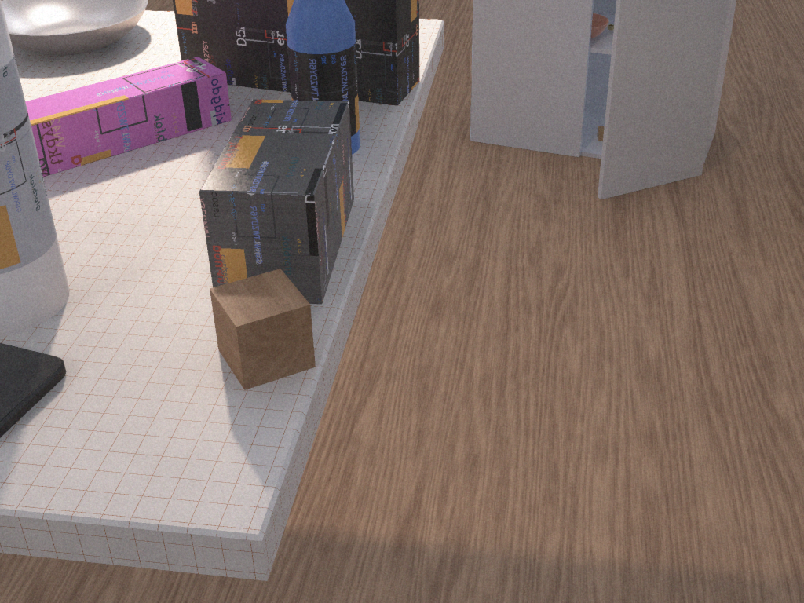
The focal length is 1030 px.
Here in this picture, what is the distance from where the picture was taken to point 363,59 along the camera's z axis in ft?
2.769

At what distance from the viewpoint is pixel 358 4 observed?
2.689ft

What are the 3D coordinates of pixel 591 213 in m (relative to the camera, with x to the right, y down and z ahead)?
(0.413, -0.192, 2.237)

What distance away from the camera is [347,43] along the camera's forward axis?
734mm

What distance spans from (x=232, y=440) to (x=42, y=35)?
563 mm

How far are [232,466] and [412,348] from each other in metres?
1.345

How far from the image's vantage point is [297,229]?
0.583 m

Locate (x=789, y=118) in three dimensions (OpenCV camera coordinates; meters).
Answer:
(0.992, -0.470, 2.633)

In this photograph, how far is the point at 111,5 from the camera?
103.8 cm

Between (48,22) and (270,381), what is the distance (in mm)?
643

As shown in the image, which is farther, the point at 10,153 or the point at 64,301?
the point at 64,301

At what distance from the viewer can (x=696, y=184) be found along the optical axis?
2.337 m

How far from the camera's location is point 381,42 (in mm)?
830

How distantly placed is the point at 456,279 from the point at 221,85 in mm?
1238

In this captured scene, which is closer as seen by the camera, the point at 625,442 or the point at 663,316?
the point at 625,442

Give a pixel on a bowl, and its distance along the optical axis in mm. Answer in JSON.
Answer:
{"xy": [70, 21], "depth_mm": 1035}

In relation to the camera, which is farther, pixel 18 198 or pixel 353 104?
pixel 353 104

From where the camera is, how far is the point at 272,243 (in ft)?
1.936
